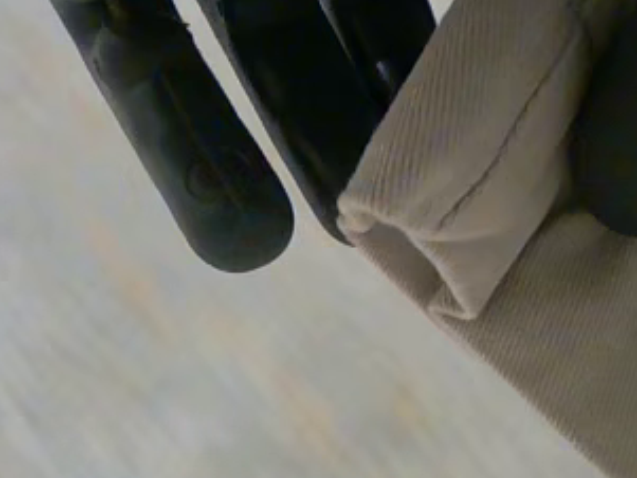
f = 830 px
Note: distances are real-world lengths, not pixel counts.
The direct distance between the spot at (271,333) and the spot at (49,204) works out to nineteen centimetres.
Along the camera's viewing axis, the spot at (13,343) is sixty-two centimetres out.
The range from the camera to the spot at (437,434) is fifty-four centimetres.
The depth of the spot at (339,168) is thirteen centimetres.
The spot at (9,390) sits sixty-one centimetres from the camera.
